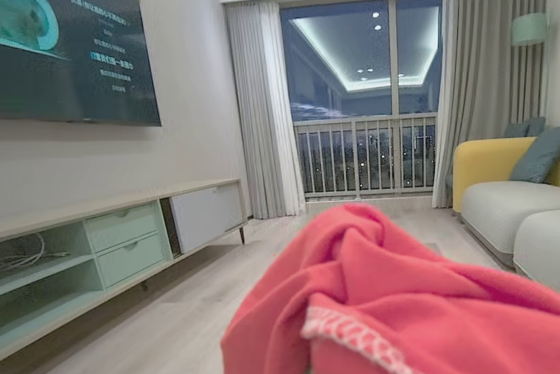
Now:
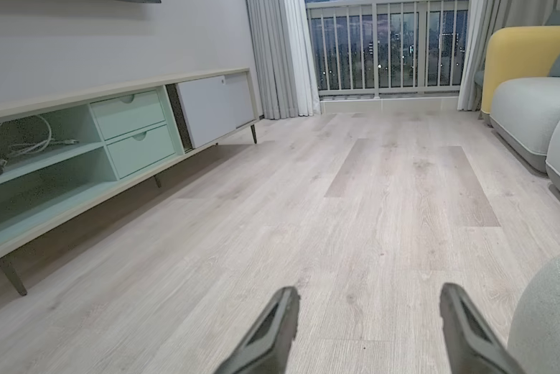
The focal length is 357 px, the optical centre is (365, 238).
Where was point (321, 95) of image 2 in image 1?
[307, 197]
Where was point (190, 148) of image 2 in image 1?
[179, 253]
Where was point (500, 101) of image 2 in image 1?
[468, 203]
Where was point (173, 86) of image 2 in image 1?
[167, 200]
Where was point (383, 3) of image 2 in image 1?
[361, 121]
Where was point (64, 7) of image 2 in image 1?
[73, 132]
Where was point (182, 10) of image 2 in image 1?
[181, 130]
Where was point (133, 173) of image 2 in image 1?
[120, 281]
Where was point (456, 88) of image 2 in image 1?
[429, 188]
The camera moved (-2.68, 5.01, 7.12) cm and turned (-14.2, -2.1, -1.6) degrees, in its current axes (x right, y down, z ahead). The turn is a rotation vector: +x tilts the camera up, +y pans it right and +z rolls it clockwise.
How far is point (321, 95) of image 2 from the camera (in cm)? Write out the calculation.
Match in image 1: (307, 197)
Lens distortion: small
Corrected for the turn = (307, 197) rotated by (14.2, 2.1, 1.6) degrees = (320, 102)
Shift in y = 102 − 95 = 7 px, too small to triangulate
Depth ≈ 402.6 cm
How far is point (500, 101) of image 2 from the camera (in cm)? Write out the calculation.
Match in image 1: (468, 203)
Lens distortion: small
Corrected for the turn = (468, 203) rotated by (14.2, 2.1, 1.6) degrees = (491, 112)
Shift in y = 112 − 101 = 11 px
Pixels from centre = 112 − 238 = -126 px
Depth = (focal length × move down − pixels from centre × move ahead) / shift = (357 × 5.01 − (-126) × 7.12) / 11 = (1788.57 − (-897.12)) / 11 = 2685.69 / 11 = 244.2 cm
